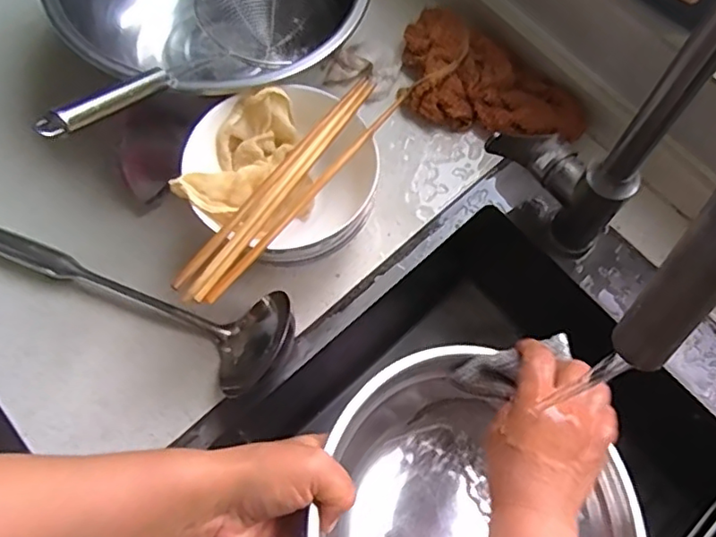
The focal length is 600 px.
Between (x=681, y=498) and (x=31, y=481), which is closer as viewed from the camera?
(x=31, y=481)

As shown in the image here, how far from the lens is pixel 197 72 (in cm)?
52.7

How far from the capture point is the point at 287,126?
52.2 cm

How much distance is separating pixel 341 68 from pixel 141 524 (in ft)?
1.468

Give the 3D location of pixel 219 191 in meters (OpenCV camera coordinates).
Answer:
(-0.106, -0.061, 0.472)

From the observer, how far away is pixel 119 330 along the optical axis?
55.6 cm

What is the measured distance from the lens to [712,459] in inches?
29.05

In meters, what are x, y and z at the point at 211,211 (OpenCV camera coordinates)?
(-0.112, -0.046, 0.471)

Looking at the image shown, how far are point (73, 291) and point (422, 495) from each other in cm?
36.2

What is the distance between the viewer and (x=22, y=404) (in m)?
0.549

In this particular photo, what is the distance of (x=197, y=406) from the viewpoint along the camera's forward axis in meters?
0.540

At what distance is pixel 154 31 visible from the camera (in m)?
0.637

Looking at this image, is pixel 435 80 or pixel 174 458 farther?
pixel 435 80

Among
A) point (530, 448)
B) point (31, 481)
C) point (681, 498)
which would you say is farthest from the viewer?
point (681, 498)

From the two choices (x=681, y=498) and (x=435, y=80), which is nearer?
(x=435, y=80)

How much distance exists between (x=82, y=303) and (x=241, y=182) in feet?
0.677

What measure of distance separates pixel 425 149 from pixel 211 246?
26.8cm

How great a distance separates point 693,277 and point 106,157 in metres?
0.548

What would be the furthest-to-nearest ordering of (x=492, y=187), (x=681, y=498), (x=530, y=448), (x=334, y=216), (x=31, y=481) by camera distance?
(x=681, y=498) → (x=492, y=187) → (x=334, y=216) → (x=530, y=448) → (x=31, y=481)

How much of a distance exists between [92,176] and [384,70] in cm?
31.2

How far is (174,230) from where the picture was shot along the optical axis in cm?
60.4

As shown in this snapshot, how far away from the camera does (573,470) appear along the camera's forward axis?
39.5cm

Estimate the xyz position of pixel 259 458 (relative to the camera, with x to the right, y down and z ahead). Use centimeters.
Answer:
(-5.8, 11.5, 37.6)
